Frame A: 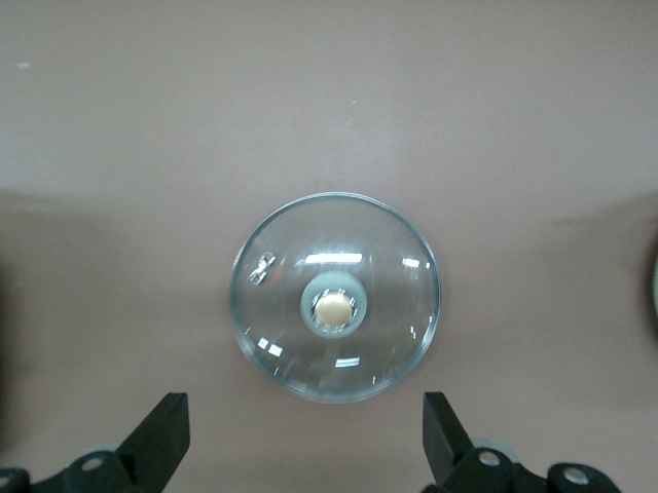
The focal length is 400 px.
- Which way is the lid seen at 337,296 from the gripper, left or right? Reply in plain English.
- Pretty sure it's right.
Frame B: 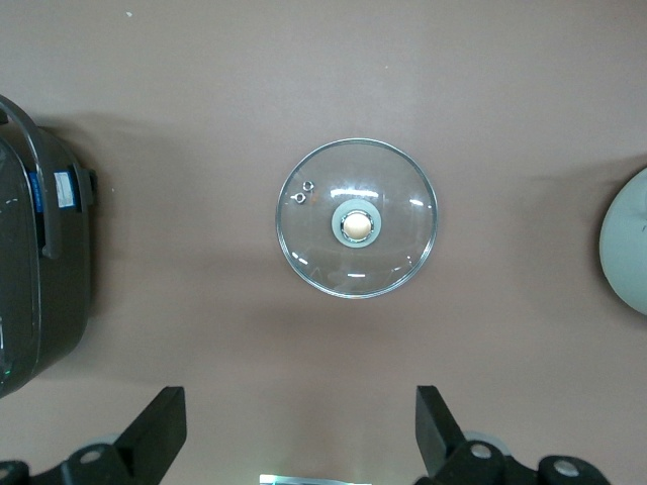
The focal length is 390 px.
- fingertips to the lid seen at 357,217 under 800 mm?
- Yes
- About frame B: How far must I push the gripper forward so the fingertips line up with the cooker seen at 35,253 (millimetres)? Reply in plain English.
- Approximately 288 mm.
